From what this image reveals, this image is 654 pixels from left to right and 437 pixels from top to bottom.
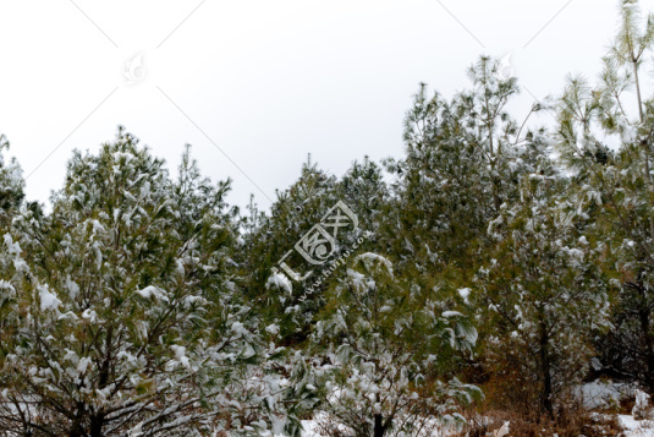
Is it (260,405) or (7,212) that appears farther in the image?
(7,212)

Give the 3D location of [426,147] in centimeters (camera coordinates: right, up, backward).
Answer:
(212, 150, -1271)

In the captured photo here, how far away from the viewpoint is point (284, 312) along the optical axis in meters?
5.70

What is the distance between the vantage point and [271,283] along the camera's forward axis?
5.48 m

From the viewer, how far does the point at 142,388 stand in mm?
4425

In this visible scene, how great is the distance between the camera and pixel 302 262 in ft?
44.0

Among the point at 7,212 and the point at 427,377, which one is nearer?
the point at 427,377

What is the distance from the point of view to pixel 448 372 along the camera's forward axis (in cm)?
590

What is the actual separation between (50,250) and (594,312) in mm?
6727

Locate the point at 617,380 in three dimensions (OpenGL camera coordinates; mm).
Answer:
(5668, -3159, -11339)

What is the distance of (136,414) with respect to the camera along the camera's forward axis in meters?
5.35

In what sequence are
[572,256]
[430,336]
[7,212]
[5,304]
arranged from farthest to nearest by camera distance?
[7,212] > [572,256] > [430,336] > [5,304]

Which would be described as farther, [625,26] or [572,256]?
[572,256]

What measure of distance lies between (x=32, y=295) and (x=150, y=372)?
47.4 inches

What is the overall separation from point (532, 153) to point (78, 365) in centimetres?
979

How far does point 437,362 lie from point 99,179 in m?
3.70

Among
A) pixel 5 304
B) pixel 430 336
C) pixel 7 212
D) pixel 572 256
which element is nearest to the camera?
pixel 5 304

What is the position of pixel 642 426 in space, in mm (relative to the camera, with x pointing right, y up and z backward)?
(4089, -2703, -7516)

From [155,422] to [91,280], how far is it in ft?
4.74

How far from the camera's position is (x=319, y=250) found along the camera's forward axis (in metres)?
12.4

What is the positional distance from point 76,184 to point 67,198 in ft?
0.62

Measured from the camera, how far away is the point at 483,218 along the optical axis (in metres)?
11.2

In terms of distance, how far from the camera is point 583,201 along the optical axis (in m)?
5.31
